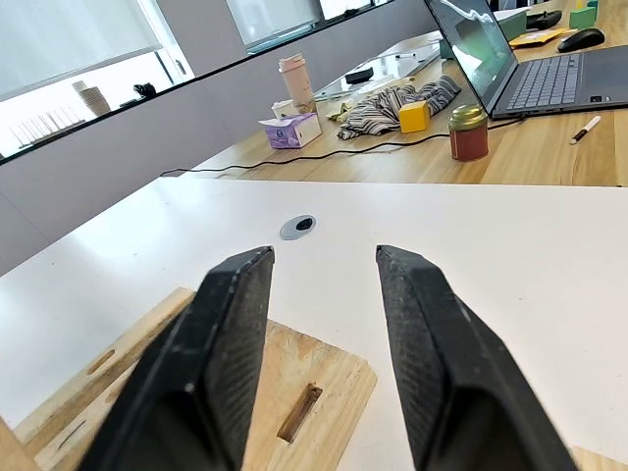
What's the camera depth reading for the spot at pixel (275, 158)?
about 80.5 cm
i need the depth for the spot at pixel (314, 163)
about 67.4 cm
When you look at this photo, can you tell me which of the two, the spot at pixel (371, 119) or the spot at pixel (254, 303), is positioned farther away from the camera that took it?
the spot at pixel (371, 119)
